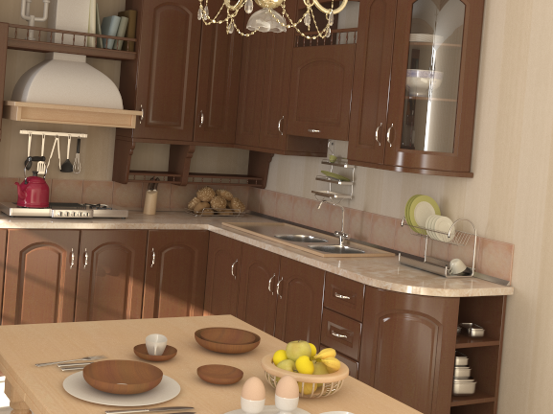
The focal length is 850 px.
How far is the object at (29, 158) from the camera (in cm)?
512.6
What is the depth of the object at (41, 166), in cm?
516.8
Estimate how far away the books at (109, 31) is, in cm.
522.7
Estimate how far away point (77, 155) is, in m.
5.248
